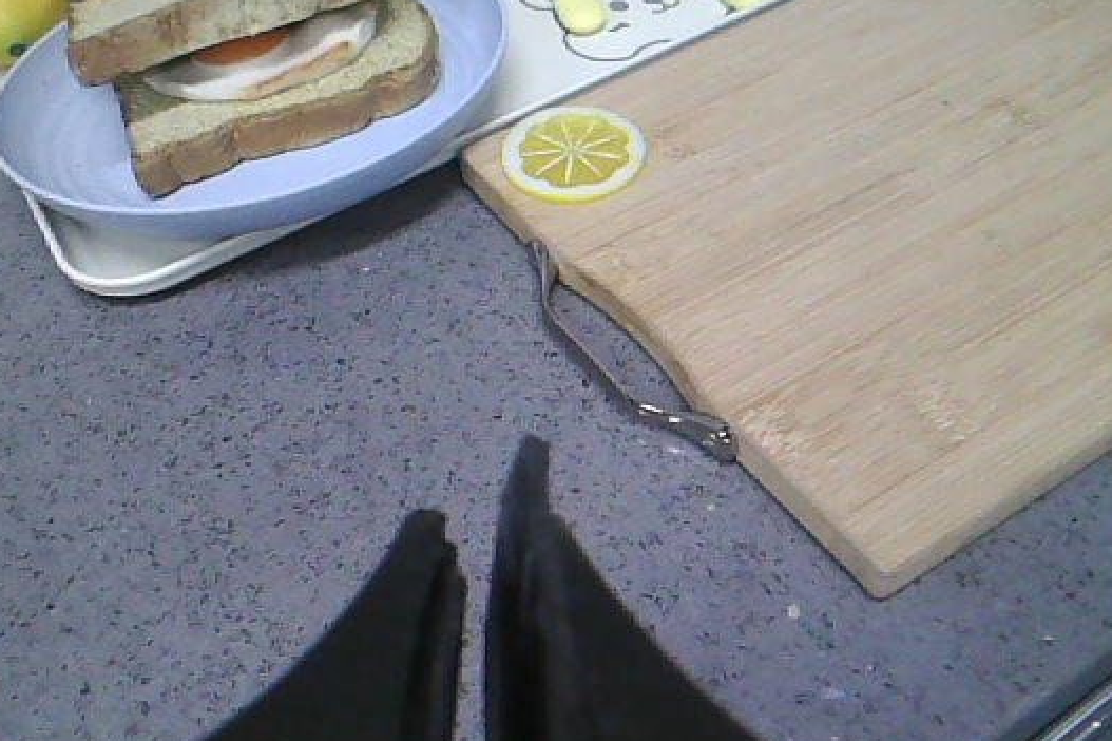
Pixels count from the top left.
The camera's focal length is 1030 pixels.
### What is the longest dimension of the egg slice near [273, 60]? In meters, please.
0.092

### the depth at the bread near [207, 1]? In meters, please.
0.414

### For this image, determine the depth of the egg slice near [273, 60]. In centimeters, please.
43.6

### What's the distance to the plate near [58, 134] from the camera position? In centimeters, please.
46.8

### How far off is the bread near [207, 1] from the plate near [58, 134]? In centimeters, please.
10.7

